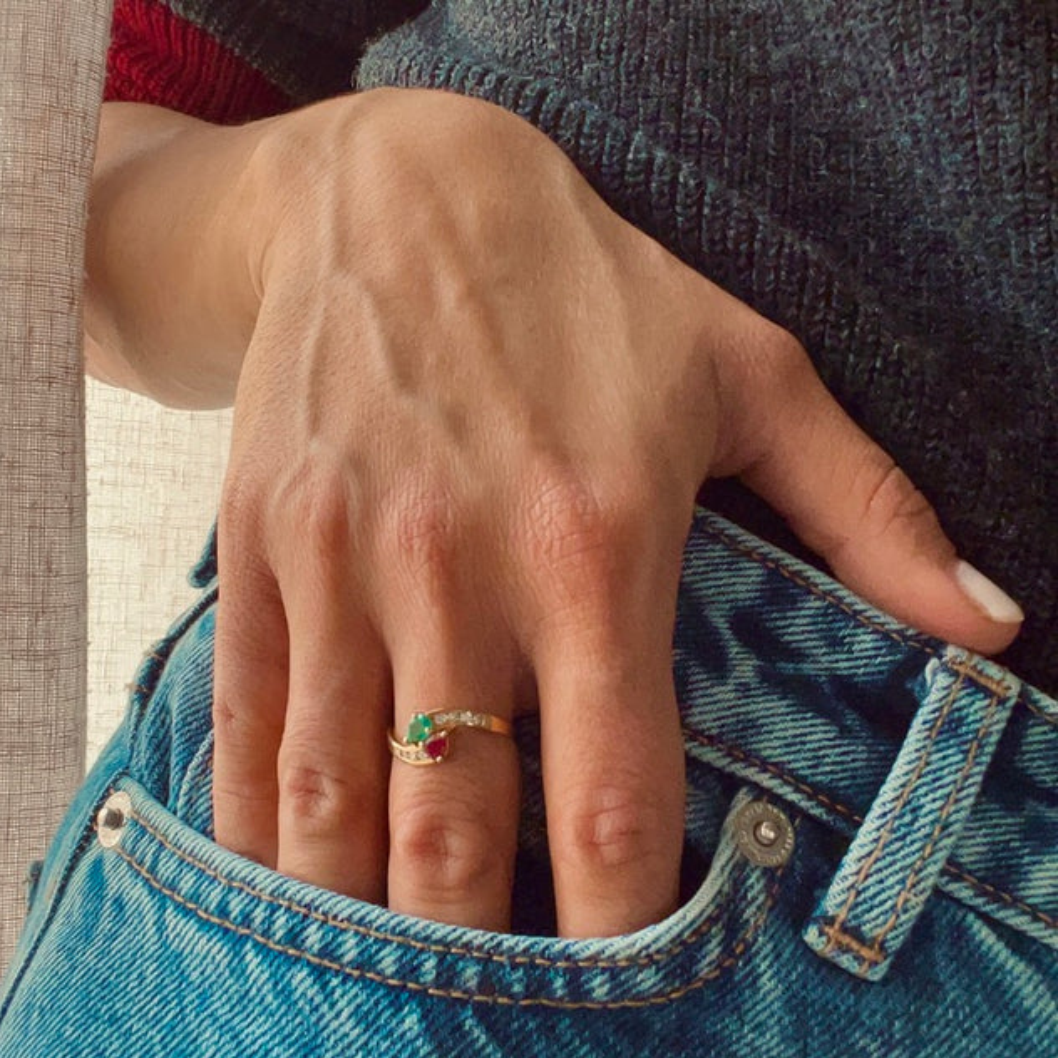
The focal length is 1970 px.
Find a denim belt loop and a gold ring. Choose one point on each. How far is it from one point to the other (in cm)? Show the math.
Denim belt loop: at (913, 817), depth: about 29.9 cm
Gold ring: at (441, 734), depth: about 29.9 cm
Difference in the image plane: about 7.3 cm
Depth difference = 29.9 - 29.9 = 0.0 cm
Distance = sqrt(difference in the image plane^2 + depth difference^2) = sqrt(7.3^2 + 0.0^2) = 7.3 cm
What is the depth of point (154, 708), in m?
0.340
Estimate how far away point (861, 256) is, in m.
0.321
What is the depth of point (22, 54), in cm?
36.7
